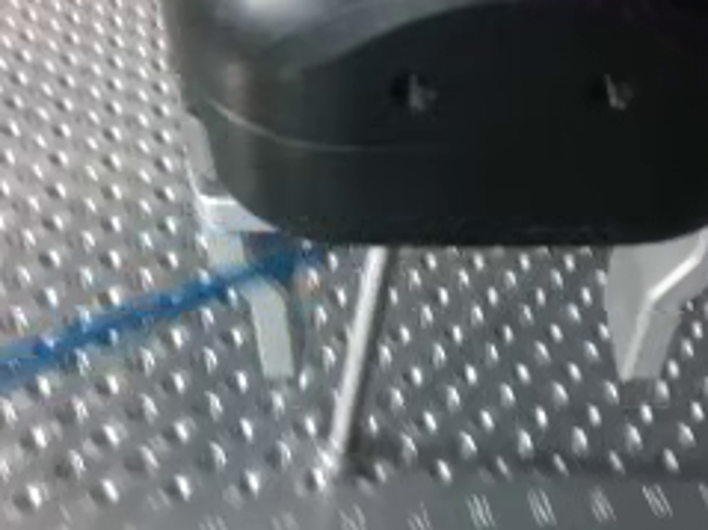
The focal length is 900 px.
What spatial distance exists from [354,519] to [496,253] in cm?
14.5

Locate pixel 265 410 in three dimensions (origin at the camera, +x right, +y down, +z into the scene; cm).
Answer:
(-2.9, 4.7, 28.8)

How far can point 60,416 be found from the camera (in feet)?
0.899

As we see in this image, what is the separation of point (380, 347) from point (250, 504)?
79mm

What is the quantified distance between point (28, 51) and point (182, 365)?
20.8 centimetres

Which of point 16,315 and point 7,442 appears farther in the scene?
point 16,315

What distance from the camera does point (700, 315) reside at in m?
0.355

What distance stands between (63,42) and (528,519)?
1.028ft

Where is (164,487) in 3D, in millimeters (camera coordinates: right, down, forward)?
(-55, 64, 260)

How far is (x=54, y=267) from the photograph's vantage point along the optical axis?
1.057 feet

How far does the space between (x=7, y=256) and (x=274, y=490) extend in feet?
0.438

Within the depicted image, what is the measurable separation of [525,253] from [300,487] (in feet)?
0.499

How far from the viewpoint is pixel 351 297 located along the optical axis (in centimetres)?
33.3

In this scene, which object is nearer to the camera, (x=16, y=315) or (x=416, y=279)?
(x=16, y=315)

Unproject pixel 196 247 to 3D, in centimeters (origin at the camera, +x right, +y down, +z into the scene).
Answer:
(-5.9, -0.7, 34.4)

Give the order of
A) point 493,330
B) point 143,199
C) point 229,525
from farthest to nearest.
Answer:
point 143,199, point 493,330, point 229,525

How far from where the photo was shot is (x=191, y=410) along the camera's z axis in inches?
11.14

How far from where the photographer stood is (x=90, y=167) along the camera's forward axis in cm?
37.0

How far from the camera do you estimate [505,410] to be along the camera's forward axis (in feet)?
0.990

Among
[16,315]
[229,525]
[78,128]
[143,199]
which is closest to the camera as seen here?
[229,525]

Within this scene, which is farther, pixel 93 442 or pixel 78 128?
pixel 78 128

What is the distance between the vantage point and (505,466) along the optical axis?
283mm

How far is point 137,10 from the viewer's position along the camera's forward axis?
476 mm
